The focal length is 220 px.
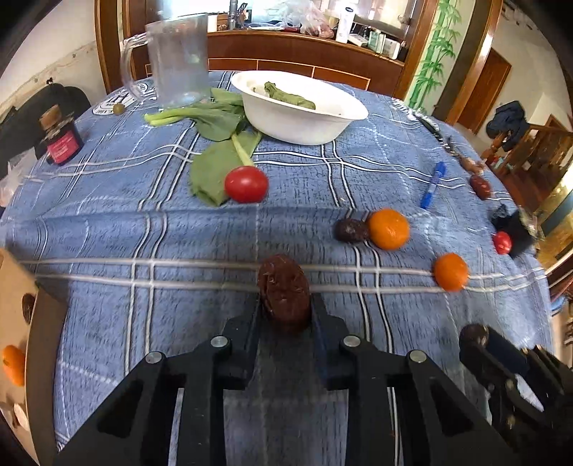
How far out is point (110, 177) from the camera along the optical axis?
6.70 inches

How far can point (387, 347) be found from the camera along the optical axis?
12.3 cm

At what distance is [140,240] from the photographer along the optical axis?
13.9 cm

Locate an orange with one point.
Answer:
(14, 364)

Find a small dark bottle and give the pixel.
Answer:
(61, 140)

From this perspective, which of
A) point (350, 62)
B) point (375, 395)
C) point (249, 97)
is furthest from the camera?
point (350, 62)

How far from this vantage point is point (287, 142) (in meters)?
0.22

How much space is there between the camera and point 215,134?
0.686ft

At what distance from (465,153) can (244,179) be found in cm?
44.7

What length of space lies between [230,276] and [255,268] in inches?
0.66

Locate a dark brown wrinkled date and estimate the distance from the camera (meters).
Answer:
[284,296], 0.110 meters

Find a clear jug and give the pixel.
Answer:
(177, 59)

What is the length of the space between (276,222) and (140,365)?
12.7 cm

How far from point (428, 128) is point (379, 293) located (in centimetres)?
36.9

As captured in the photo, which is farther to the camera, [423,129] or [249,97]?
[423,129]

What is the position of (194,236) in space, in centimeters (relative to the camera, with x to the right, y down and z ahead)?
(-6.4, -0.3, 14.5)

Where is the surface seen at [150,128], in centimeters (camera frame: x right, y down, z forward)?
(-17.7, -14.9, 22.2)

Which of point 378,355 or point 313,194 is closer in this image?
point 378,355

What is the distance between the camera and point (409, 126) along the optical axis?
30.6 cm

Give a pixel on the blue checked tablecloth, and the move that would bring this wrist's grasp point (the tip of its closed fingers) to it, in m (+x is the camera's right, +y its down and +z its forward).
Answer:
(143,233), offset (-0.107, -0.041, 0.011)

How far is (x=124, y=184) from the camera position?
0.17 m

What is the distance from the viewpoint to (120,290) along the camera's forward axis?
118mm
